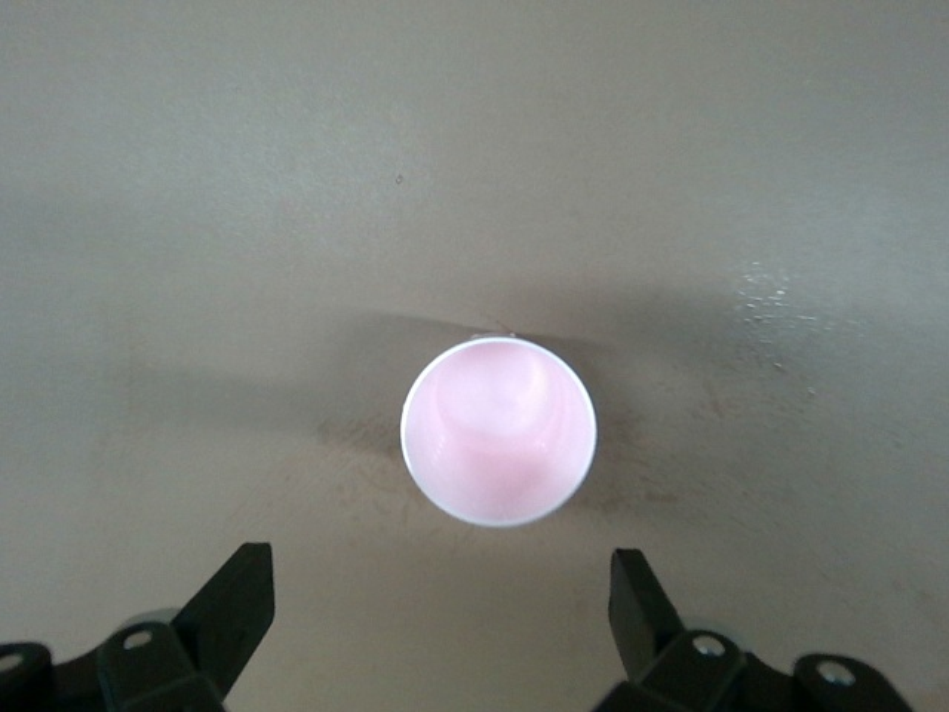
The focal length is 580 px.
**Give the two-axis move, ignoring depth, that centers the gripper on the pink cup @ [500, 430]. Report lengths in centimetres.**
Right by 2 centimetres / up by 1 centimetre.

